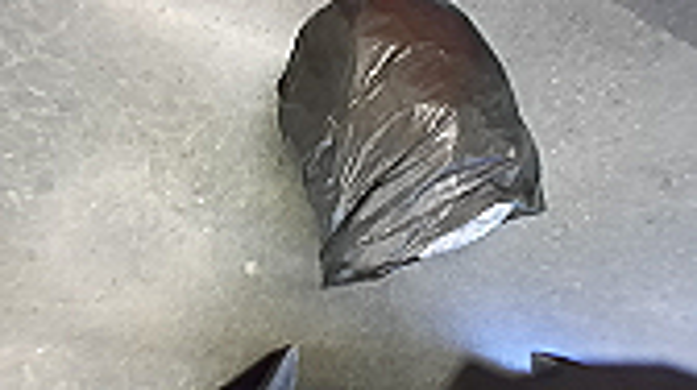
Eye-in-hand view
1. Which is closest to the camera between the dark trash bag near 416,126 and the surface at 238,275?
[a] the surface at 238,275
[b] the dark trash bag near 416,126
b
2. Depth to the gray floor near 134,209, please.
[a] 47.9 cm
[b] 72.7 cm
a
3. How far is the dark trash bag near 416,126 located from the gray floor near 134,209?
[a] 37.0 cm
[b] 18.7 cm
a
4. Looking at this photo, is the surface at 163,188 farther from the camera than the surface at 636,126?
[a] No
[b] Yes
a
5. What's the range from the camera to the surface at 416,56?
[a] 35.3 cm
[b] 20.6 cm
a
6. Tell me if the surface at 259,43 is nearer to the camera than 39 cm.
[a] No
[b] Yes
a
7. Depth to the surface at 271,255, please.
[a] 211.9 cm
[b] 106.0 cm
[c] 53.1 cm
c
